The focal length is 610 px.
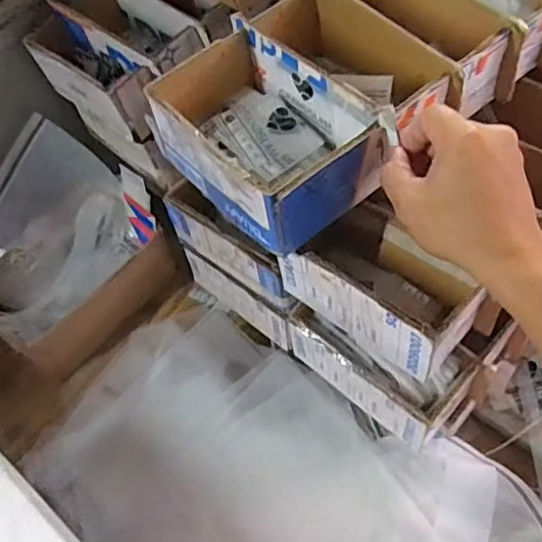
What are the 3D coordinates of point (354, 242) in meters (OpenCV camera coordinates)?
(0.072, -0.024, 0.525)

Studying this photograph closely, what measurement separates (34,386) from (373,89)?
53.1 cm

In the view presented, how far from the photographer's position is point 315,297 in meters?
0.508

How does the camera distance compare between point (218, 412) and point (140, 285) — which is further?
point (140, 285)

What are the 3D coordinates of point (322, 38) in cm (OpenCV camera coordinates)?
(4.7, -20.5, 55.3)

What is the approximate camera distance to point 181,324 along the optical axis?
726 millimetres

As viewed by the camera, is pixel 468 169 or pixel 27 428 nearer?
pixel 468 169

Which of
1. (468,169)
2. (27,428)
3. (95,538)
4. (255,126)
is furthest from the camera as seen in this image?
(27,428)

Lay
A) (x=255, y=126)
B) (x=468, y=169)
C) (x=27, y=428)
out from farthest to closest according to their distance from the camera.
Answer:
1. (x=27, y=428)
2. (x=255, y=126)
3. (x=468, y=169)

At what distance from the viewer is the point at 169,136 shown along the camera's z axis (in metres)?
0.489

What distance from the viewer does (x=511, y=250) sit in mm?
364

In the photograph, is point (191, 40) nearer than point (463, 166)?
No

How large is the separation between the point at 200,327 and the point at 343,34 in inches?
13.94

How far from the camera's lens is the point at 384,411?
52.1 centimetres

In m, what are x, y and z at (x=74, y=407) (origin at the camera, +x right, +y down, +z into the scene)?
(-0.226, 0.158, 0.717)

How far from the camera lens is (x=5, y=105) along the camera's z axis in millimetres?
727

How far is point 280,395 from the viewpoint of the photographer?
2.250 ft

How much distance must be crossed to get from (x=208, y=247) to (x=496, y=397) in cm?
34.0

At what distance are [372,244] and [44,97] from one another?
451mm

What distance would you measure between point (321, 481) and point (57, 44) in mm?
559

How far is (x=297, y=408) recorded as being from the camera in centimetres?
67.7

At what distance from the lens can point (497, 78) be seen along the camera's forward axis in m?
0.517

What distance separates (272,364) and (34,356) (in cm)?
26.1
